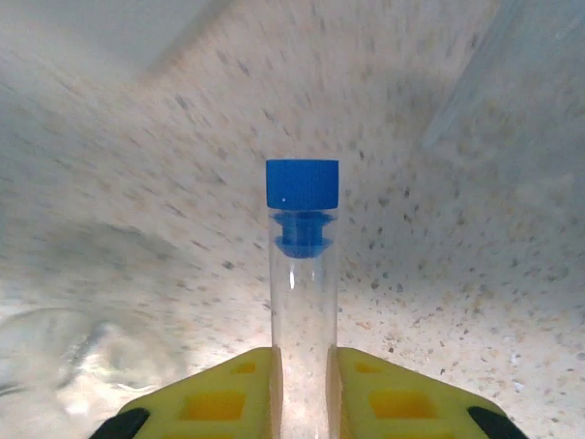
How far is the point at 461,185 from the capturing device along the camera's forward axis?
0.150 meters

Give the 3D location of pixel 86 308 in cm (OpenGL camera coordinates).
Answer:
(-9.4, -4.1, -17.3)

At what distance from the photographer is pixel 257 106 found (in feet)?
0.536

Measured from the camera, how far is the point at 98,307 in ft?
0.566

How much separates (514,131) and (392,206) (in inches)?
2.20

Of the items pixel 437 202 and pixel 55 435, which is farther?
pixel 55 435

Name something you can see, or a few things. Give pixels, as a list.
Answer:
- clear blue-capped tube [301,281]

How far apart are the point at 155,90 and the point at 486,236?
0.154 meters

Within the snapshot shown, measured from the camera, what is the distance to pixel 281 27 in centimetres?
16.3

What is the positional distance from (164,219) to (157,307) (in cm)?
3.9

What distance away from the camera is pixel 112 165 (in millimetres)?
173

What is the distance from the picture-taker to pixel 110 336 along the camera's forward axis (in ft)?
0.560

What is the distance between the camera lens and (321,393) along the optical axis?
0.270 ft

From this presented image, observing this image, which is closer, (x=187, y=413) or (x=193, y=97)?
(x=187, y=413)

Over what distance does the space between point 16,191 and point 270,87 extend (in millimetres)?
129

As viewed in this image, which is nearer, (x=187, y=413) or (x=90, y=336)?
(x=187, y=413)

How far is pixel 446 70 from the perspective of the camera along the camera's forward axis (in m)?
0.152

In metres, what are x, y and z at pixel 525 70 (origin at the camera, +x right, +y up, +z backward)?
(0.092, 0.059, -0.147)
